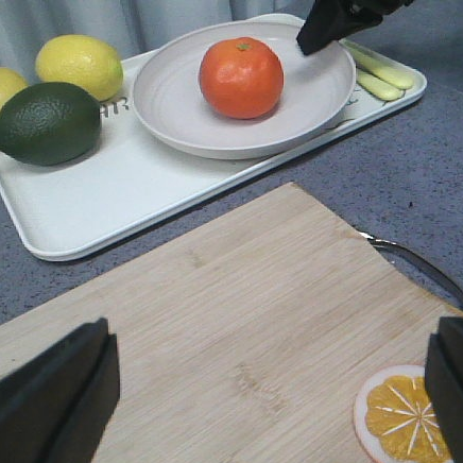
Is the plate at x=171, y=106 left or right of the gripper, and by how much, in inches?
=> left 3.5 in
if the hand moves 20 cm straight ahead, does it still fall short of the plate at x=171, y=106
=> yes
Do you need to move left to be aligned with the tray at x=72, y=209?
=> yes
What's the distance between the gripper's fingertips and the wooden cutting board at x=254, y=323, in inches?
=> roughly 7.1 in
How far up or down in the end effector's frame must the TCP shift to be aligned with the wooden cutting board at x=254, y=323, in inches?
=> down 3.1 in
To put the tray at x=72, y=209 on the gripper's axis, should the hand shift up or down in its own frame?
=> down
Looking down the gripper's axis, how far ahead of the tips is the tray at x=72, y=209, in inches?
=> roughly 11.2 in
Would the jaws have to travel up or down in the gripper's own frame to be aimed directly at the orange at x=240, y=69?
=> up
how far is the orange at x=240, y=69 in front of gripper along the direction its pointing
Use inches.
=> roughly 14.0 in
